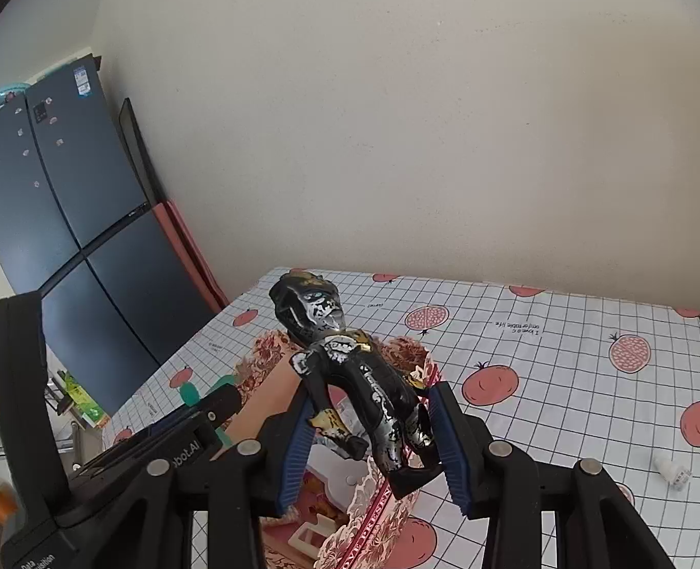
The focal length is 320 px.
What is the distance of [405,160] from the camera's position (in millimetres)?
548

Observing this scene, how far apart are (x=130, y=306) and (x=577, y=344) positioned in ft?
5.375

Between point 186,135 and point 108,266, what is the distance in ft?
2.306

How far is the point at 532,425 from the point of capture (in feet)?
0.904

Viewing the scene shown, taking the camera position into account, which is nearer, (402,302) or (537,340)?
(537,340)

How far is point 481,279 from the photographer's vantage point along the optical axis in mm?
588

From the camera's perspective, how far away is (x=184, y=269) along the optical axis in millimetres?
1492

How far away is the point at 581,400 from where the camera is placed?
268 mm

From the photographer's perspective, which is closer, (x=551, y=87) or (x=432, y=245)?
(x=551, y=87)

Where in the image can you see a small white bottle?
[673, 472]

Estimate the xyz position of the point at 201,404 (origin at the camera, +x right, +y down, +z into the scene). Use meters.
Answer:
(-0.081, 0.063, 0.148)

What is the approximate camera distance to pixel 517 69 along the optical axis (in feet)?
1.081

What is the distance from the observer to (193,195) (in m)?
1.224

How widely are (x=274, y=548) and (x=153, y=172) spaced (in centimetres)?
178.0

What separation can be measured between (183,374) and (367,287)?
1.506 ft

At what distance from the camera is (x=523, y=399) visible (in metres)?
0.308

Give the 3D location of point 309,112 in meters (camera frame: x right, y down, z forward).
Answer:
(-0.093, -0.376, 0.611)

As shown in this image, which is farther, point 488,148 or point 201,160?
point 201,160

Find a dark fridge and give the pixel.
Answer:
(58, 220)
